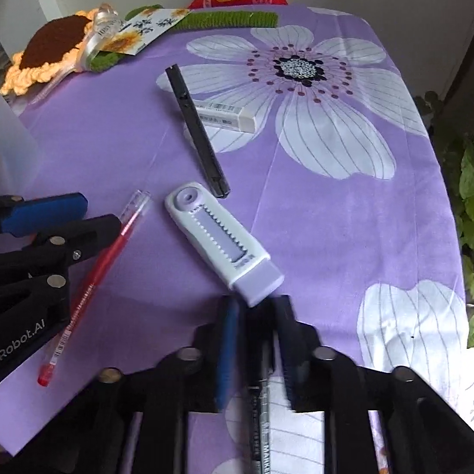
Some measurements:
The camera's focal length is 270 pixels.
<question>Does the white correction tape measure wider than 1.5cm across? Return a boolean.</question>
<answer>true</answer>
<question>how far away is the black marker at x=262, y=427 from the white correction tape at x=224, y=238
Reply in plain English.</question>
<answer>The distance from the white correction tape to the black marker is 9.2cm.</answer>
